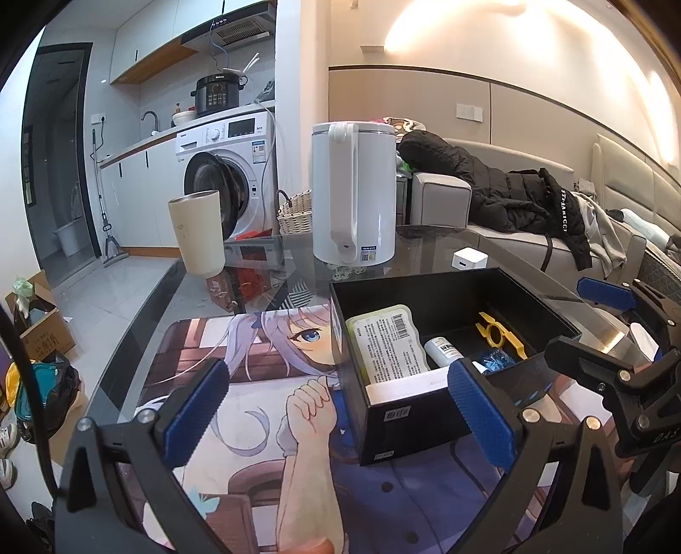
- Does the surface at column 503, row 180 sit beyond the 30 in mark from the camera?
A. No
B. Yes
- B
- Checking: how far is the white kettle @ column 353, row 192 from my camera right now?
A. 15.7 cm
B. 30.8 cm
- B
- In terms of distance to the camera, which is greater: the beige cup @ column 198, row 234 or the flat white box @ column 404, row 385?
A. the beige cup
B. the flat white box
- A
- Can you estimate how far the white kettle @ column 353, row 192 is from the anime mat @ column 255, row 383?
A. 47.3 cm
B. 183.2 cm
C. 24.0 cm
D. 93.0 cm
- C
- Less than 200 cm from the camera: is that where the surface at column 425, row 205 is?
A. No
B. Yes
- B
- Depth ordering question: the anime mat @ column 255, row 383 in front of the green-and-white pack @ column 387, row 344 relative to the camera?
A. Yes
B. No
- B
